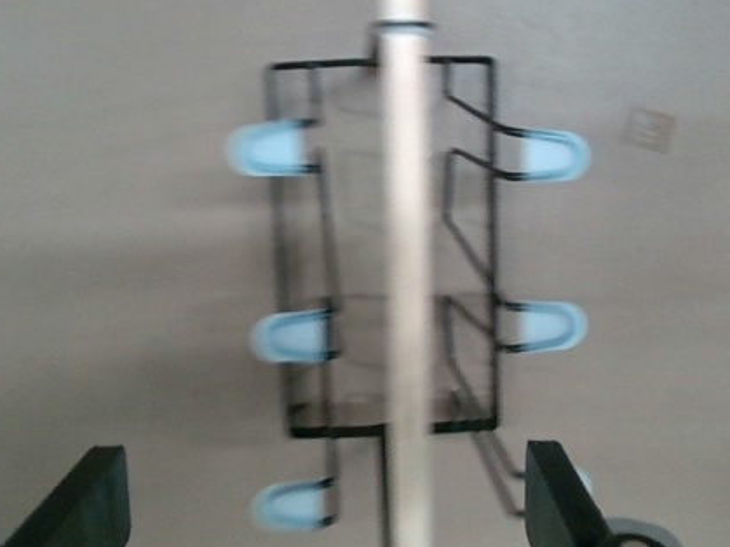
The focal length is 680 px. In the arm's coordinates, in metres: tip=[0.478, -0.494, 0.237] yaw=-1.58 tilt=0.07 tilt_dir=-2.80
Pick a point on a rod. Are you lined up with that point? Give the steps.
Rod: at (403, 300)
Where the gripper would land: (346, 242)
Offset right in the picture ≈ 0.023 m
Offset up in the picture ≈ 0.016 m (as if seen from straight overhead; perspective puts the point's pixel below the landing spot)
Picture right, in the arm's axes = (cos(yaw), sin(yaw)) = (cos(-1.58), sin(-1.58)) = (-0.009, -1.000)
Picture up, in the arm's axes = (-sin(yaw), cos(yaw)) = (1.000, -0.009)
Move = offset right × picture right + offset up × picture up = 0.023 × (-0.009, -1.000) + 0.016 × (1.000, -0.009) = (0.016, -0.023) m
Target = tip + move = (0.478, -0.494) + (0.016, -0.023) = (0.494, -0.517) m
Length of the move = √(0.016² + (-0.023)²) = 0.028 m
Lined up (within 0.02 m)? 0.028 ≥ 0.02, so no
